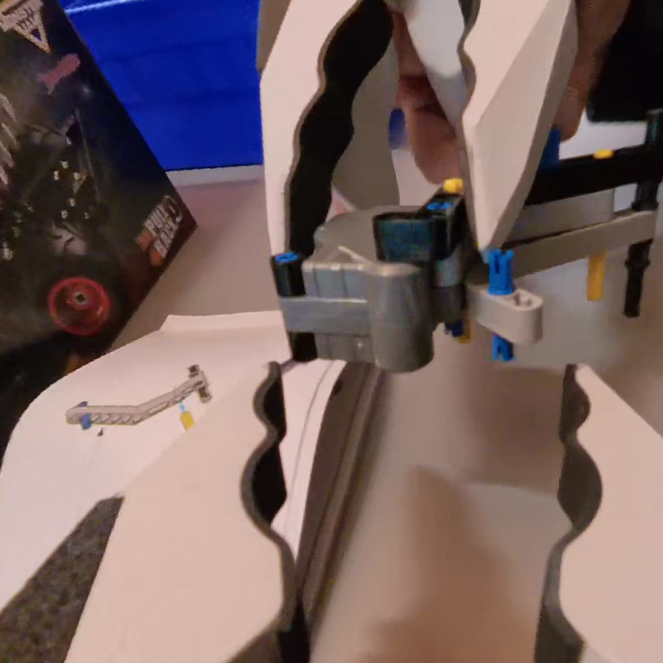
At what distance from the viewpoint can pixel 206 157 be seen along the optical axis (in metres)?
0.433

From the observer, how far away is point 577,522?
3.74 inches

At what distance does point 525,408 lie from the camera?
0.663 feet

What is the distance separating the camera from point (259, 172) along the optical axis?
0.411 meters

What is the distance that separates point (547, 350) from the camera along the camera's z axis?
0.719 feet

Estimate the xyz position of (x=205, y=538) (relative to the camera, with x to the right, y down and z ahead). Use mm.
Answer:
(-18, 31, 84)

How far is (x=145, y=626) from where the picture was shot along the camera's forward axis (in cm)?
7.0

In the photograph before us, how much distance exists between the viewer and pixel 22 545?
0.696ft

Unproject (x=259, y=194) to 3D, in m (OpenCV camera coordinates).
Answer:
(-0.039, -0.080, 0.389)

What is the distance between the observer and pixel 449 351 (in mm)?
237

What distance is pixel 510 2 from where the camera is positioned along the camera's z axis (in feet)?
0.451
